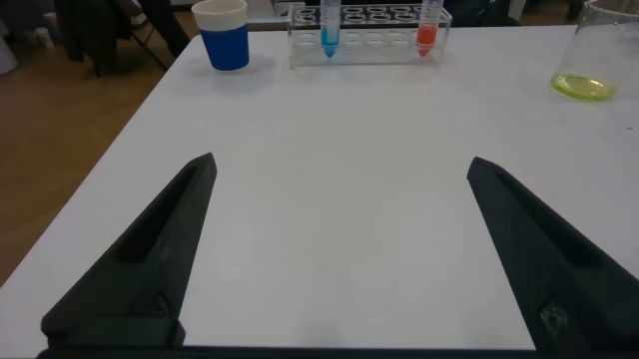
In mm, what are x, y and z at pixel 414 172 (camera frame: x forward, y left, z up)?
(330, -103, 6)

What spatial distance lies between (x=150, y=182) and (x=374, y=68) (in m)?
0.361

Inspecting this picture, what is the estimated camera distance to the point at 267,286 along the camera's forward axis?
0.799 feet

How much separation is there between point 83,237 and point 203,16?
0.314m

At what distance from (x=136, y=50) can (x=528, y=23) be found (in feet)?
10.326

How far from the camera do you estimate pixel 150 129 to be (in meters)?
0.394

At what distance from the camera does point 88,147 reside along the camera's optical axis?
1563 millimetres

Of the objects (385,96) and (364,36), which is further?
(364,36)

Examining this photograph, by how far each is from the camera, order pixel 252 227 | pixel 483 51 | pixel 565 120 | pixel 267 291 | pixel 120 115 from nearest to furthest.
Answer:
1. pixel 267 291
2. pixel 252 227
3. pixel 565 120
4. pixel 483 51
5. pixel 120 115

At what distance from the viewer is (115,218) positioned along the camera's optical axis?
0.294 meters

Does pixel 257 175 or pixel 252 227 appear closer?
pixel 252 227

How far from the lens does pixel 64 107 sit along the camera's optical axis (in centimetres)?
184.5

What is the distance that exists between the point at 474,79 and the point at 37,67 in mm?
2866

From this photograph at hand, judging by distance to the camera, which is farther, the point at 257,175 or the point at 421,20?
the point at 421,20

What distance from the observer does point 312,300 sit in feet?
0.771

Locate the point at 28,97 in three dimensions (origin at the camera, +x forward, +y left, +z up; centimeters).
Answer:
(194.0, 173.7, 49.3)

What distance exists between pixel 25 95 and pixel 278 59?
224.3 cm

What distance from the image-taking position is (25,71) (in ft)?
7.201

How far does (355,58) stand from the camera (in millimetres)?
509

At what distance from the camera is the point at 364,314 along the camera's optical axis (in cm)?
22.7

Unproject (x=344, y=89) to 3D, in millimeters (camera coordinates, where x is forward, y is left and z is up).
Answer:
(456, -44, 126)

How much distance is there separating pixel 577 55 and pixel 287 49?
0.414 metres

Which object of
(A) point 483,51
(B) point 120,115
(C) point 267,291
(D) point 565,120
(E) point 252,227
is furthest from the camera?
(B) point 120,115
